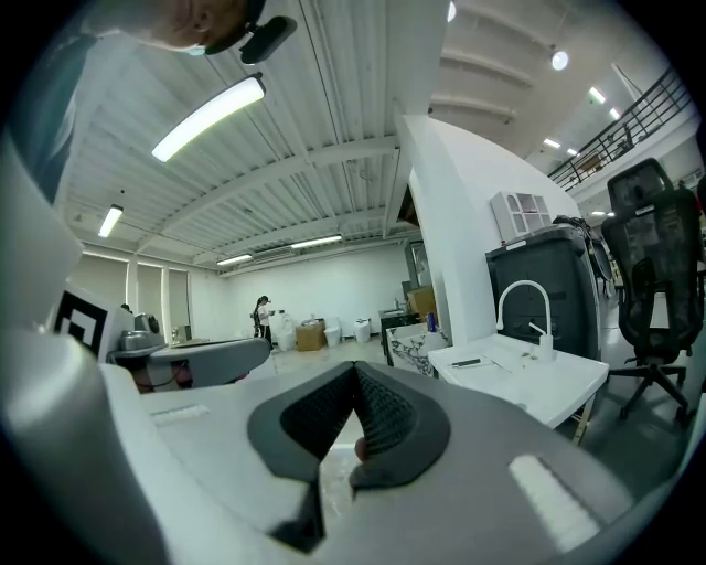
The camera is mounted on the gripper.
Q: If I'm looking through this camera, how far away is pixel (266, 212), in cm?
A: In this image, the depth of pixel (266, 212) is roughly 267.1 cm.
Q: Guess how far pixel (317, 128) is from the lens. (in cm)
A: The distance from the camera to pixel (317, 128) is 132.3 cm.
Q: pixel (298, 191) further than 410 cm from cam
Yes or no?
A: no
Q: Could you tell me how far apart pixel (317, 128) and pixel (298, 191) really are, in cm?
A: From pixel (317, 128) to pixel (298, 191) it is 112.4 cm.
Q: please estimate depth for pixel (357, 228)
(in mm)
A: In this image, the depth of pixel (357, 228) is roughly 3955 mm.
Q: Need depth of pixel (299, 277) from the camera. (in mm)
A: The camera is separated from pixel (299, 277) by 4571 mm.
